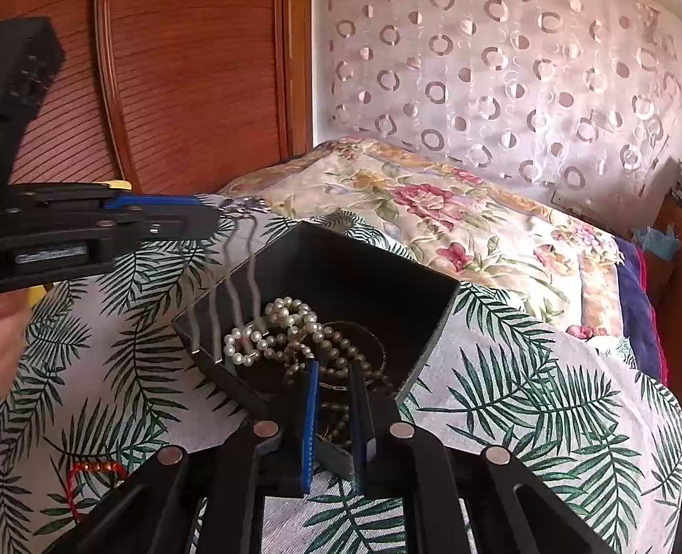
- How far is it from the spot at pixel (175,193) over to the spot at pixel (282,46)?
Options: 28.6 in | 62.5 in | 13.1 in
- 28.6 in
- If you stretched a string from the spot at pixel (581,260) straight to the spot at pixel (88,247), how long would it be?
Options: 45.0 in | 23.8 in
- 45.0 in
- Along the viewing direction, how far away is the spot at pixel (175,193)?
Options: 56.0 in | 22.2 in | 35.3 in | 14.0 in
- 35.3 in
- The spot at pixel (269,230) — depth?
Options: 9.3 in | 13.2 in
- 13.2 in
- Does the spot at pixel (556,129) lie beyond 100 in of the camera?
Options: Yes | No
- No
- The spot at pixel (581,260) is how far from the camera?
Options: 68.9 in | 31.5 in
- 31.5 in
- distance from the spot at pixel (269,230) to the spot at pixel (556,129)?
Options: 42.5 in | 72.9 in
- 72.9 in
